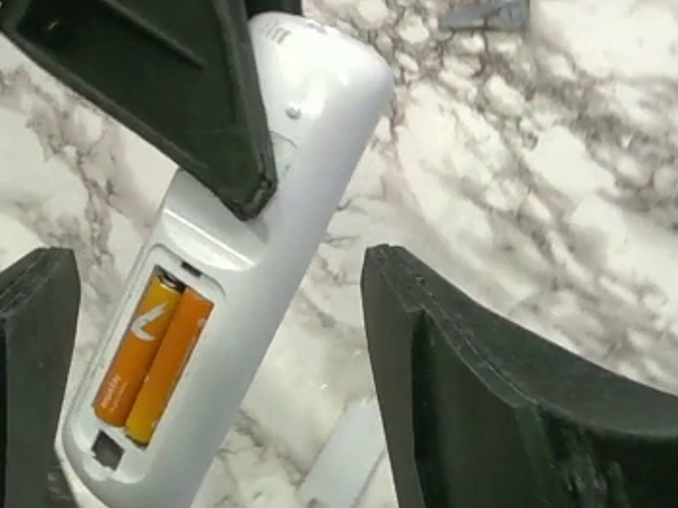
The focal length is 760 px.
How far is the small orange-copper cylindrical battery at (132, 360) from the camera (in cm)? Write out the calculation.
Real size ≈ 4.3 cm
Edge pixels: (104, 422), (171, 277)
Size in pixels = √((171 − 104)² + (422 − 277)²) = 160 px
Depth = focal length × real size / size in pixels = 760 × 4.3 / 160 = 20.4 cm
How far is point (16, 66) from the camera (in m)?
0.641
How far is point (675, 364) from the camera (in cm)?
39.5
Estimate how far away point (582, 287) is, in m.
0.430
